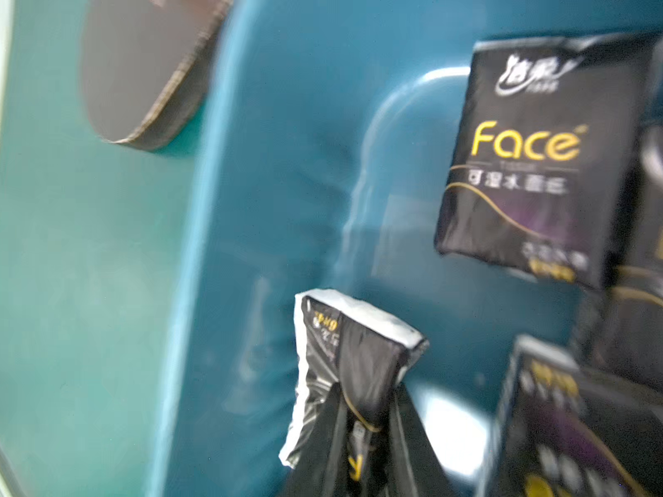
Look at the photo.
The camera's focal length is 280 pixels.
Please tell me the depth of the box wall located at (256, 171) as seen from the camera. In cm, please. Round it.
9 centimetres
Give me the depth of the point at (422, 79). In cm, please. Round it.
11 centimetres
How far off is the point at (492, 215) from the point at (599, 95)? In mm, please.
39 millimetres
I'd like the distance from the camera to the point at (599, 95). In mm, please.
68 millimetres
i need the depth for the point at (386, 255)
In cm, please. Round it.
12 centimetres
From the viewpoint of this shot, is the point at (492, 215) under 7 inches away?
Yes
